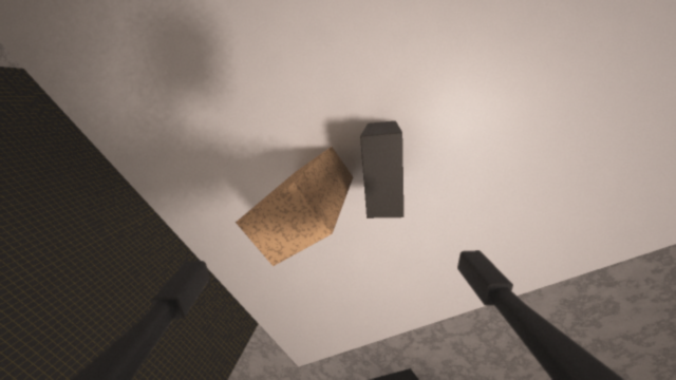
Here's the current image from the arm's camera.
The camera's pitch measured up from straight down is 23°.
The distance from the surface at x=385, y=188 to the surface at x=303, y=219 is 7.0 cm.
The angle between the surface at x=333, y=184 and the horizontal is 90°.
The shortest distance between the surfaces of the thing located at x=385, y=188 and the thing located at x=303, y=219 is 2.2 cm.
